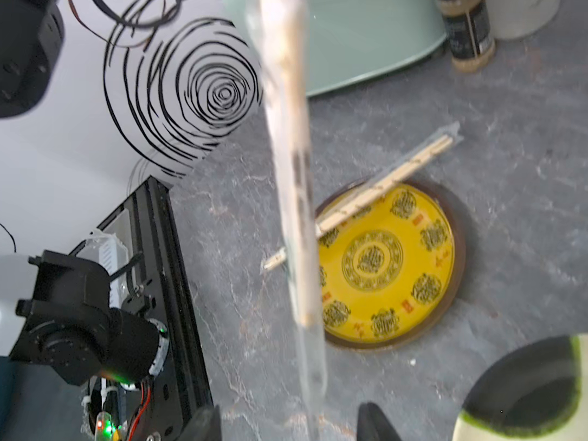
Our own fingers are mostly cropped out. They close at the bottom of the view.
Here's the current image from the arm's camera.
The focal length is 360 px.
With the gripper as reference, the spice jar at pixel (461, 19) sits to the right.
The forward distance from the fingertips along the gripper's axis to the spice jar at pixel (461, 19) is 29.6 cm.
